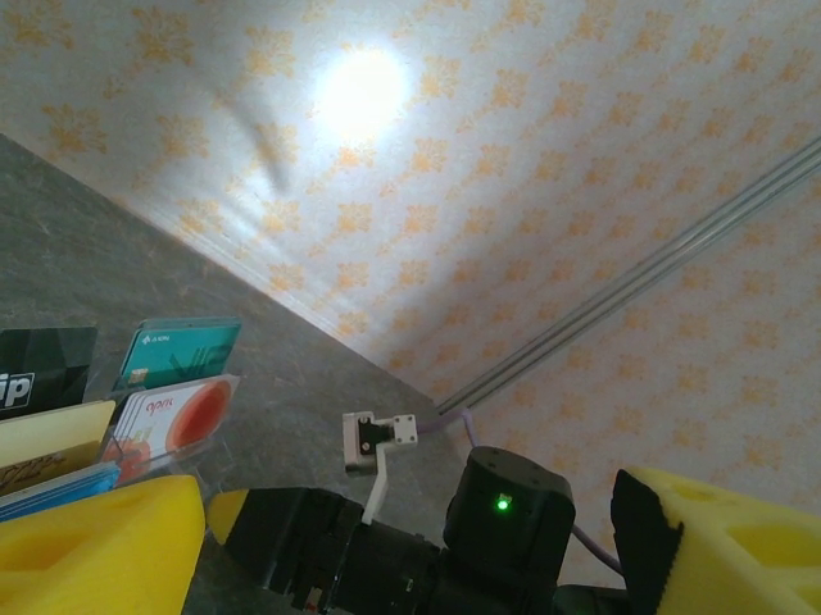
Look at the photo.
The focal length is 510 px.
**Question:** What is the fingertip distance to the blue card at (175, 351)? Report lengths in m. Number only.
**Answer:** 0.230

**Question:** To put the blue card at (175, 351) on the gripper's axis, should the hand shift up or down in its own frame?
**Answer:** down

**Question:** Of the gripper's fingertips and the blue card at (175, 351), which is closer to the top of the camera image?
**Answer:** the blue card at (175, 351)

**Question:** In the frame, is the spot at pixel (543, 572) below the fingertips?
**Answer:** yes

